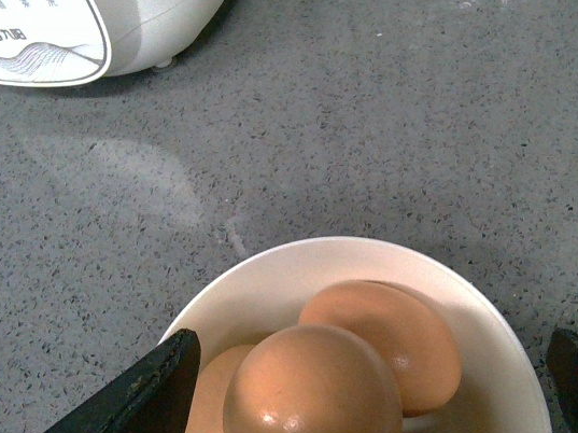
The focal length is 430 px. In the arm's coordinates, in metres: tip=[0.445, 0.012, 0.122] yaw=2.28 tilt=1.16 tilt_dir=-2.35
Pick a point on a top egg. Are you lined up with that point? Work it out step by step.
Top egg: pixel (310, 414)
Where the gripper would land if lowered straight down: (365, 341)
Gap right in the image ≈ -0.011 m
Gap up in the image ≈ -0.019 m
Image right, in the arm's axes = (cos(yaw), sin(yaw)) = (cos(2.28), sin(2.28)) = (-0.651, 0.759)
Image up, in the arm's axes = (-sin(yaw), cos(yaw)) = (-0.759, -0.651)
Move = gap right · image right + gap up · image up = -0.011 · (-0.651, 0.759) + (-0.019) · (-0.759, -0.651) = (0.022, 0.004) m
New position = tip + move = (0.445, 0.012) + (0.022, 0.004) = (0.467, 0.016) m
Length of the move = √(0.022² + 0.004²) = 0.022 m
Lined up (within 0.02 m)? 0.022 ≥ 0.02, so no
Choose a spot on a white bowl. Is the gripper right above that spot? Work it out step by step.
White bowl: pixel (503, 391)
Where the gripper would land if lowered straight down: (365, 341)
Gap right in the image ≈ 0.036 m
Gap up in the image ≈ -0.003 m
Image right, in the arm's axes = (cos(yaw), sin(yaw)) = (cos(2.28), sin(2.28)) = (-0.651, 0.759)
Image up, in the arm's axes = (-sin(yaw), cos(yaw)) = (-0.759, -0.651)
Move = gap right · image right + gap up · image up = 0.036 · (-0.651, 0.759) + (-0.003) · (-0.759, -0.651) = (-0.021, 0.029) m
New position = tip + move = (0.445, 0.012) + (-0.021, 0.029) = (0.424, 0.041) m
Length of the move = √((-0.021)² + 0.029²) = 0.036 m
Lined up (within 0.02 m)? 0.036 ≥ 0.02, so no
